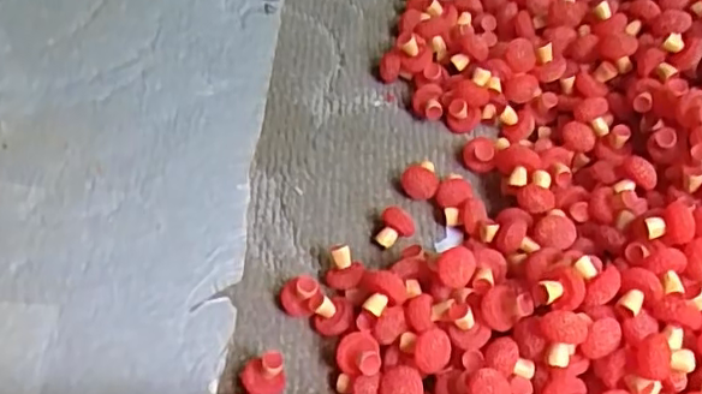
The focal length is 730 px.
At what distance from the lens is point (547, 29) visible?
0.466m

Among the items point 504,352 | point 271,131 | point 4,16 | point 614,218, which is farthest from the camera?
point 4,16

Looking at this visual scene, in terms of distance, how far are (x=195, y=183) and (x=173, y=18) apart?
140 millimetres

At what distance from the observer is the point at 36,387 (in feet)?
1.274

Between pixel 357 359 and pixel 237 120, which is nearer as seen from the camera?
pixel 357 359

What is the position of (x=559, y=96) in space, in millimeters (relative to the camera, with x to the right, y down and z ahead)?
(133, -64, 456)

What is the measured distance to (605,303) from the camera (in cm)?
34.2

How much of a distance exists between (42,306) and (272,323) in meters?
0.122

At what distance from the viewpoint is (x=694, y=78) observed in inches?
16.48

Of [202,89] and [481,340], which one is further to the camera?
[202,89]

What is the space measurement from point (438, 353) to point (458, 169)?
138mm

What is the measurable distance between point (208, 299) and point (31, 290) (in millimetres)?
94

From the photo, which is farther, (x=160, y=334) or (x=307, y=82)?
(x=307, y=82)

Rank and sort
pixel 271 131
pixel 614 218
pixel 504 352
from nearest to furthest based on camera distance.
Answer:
pixel 504 352 < pixel 614 218 < pixel 271 131

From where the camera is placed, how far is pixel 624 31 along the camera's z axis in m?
0.438

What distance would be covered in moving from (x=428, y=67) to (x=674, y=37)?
0.498 ft

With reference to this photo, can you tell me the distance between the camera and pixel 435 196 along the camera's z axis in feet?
1.424

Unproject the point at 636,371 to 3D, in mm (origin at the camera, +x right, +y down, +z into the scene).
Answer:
(132, 81, 329)

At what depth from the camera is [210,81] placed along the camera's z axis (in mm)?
493

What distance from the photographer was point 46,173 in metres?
0.452

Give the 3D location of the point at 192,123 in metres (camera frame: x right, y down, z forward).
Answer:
(-0.099, -0.047, 0.473)

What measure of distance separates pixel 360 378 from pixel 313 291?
53 millimetres

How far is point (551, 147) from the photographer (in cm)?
43.9
